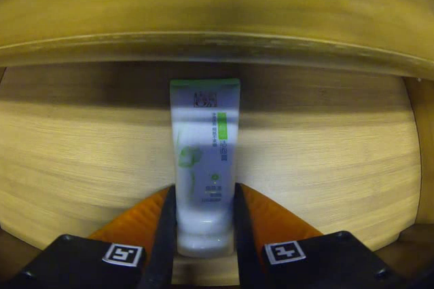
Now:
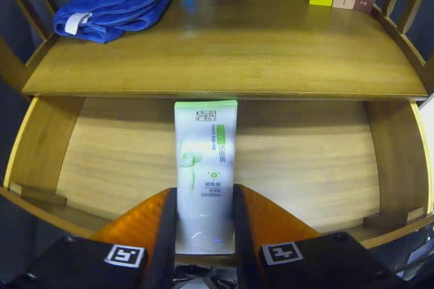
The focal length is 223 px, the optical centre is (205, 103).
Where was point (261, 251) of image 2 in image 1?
on the gripper
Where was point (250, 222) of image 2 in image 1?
on the gripper
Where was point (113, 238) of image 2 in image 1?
on the gripper
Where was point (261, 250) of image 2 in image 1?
on the gripper
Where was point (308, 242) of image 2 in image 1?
on the gripper
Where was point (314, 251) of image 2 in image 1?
on the gripper
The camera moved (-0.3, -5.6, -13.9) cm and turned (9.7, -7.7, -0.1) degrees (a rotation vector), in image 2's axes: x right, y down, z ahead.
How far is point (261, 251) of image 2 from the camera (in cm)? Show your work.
In image 1: it moves with the camera, so can't triangulate
Depth ≈ 6.4 cm
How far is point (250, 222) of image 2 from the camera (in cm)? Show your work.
In image 1: it moves with the camera, so can't triangulate
Depth ≈ 9.2 cm
